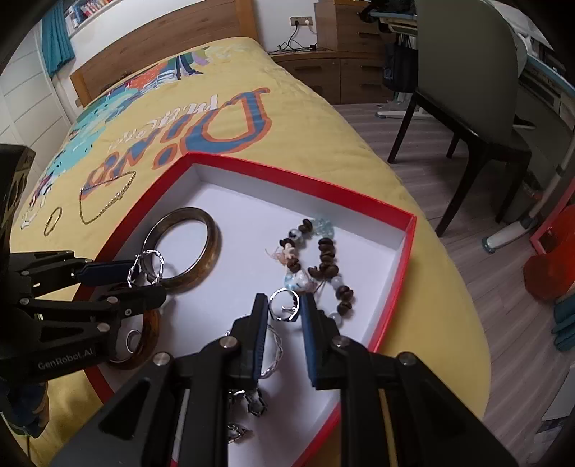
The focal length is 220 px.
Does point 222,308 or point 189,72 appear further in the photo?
point 189,72

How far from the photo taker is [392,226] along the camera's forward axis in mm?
129

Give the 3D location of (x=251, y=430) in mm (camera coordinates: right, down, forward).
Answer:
(-19, 110, 93)

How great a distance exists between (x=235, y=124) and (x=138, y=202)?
188 millimetres

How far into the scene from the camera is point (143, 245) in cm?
16.9

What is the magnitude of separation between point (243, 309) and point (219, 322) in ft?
0.06

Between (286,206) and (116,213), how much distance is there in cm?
21.1

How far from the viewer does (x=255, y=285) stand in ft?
0.48

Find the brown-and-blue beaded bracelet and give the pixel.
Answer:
(327, 254)

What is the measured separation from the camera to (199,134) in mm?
273

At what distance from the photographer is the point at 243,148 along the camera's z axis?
0.24 metres

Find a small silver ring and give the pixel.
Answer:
(284, 304)

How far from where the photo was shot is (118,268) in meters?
0.14

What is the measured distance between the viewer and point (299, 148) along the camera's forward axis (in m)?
0.23

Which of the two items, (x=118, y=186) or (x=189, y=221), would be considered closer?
(x=189, y=221)

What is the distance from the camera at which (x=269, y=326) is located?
0.13m

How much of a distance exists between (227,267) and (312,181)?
85 mm

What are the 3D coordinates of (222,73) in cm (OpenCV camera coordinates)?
(-21.2, -58.5, 57.8)

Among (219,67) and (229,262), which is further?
(219,67)
